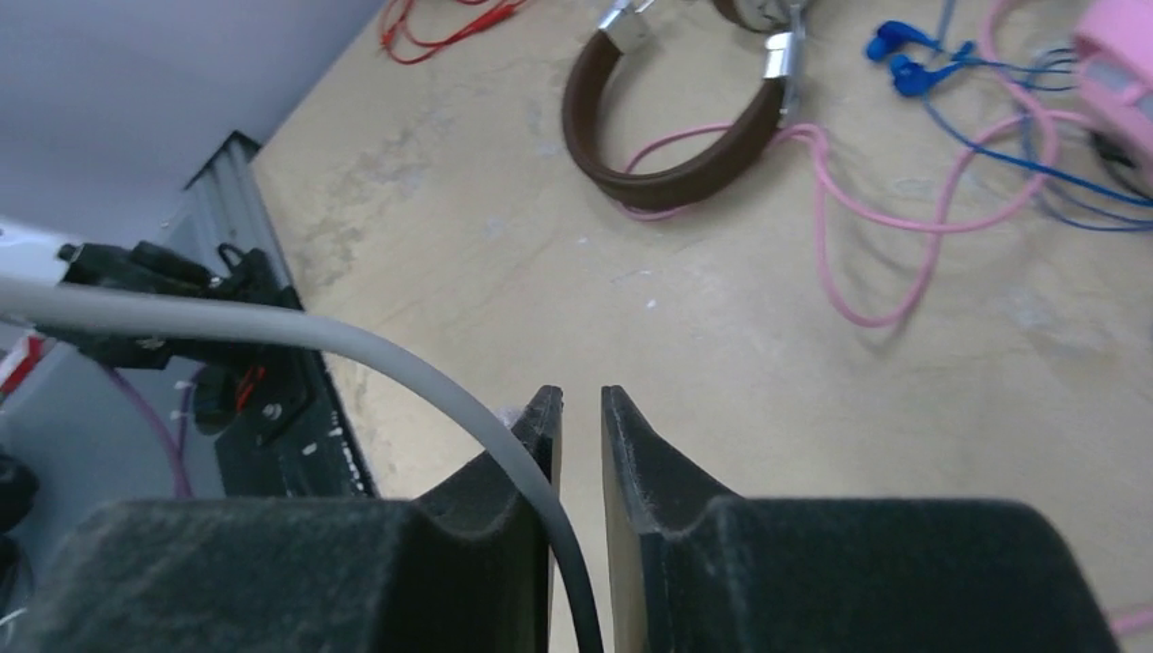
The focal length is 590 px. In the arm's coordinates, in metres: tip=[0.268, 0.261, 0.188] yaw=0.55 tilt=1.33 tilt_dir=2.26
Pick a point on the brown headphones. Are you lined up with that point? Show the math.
Brown headphones: at (658, 191)
Going straight down, the gripper lands at: (761, 486)
Error right in the image ≈ -0.032 m
Error up in the image ≈ 0.166 m
Image right, in the arm's axes = (cos(yaw), sin(yaw)) = (cos(0.55), sin(0.55)) = (0.853, 0.523)
Image up, in the arm's axes = (-sin(yaw), cos(yaw)) = (-0.523, 0.853)
Move = error right × image right + error up × image up = -0.032 × (0.853, 0.523) + 0.166 × (-0.523, 0.853) = (-0.114, 0.125) m
Goal = tip + move = (0.268, 0.261) + (-0.114, 0.125) = (0.154, 0.386) m
Length of the move = √((-0.114)² + 0.125²) = 0.169 m
Lined up (within 0.02 m)? 0.169 ≥ 0.02, so no
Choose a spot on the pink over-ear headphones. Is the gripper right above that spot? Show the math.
Pink over-ear headphones: at (1115, 27)
Going straight down, the gripper lands at: (761, 486)
Error right in the image ≈ 0.157 m
Error up in the image ≈ 0.128 m
Image right, in the arm's axes = (cos(yaw), sin(yaw)) = (cos(0.55), sin(0.55)) = (0.853, 0.523)
Image up, in the arm's axes = (-sin(yaw), cos(yaw)) = (-0.523, 0.853)
Move = error right × image right + error up × image up = 0.157 × (0.853, 0.523) + 0.128 × (-0.523, 0.853) = (0.067, 0.191) m
Goal = tip + move = (0.268, 0.261) + (0.067, 0.191) = (0.335, 0.452) m
Length of the move = √(0.067² + 0.191²) = 0.202 m
Lined up (within 0.02 m)? 0.202 ≥ 0.02, so no
